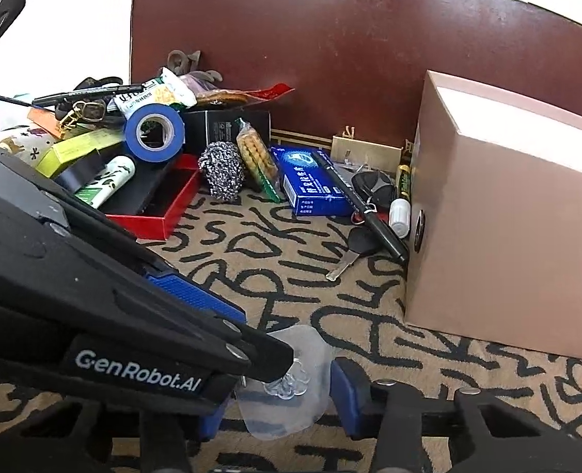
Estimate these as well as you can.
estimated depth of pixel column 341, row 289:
24.3 cm.
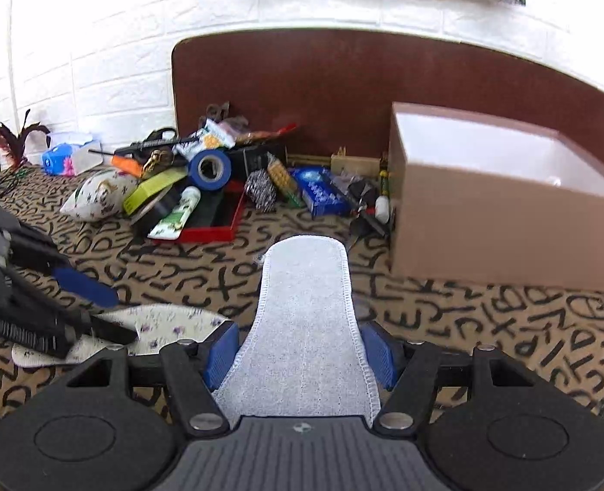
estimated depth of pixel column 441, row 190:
24.5 cm.
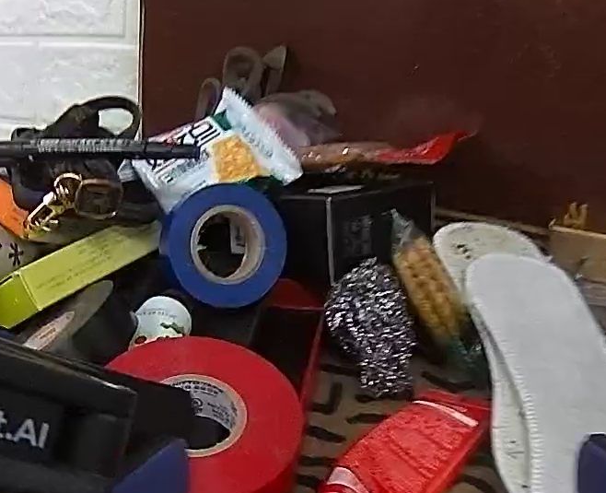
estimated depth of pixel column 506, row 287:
30.8 cm.
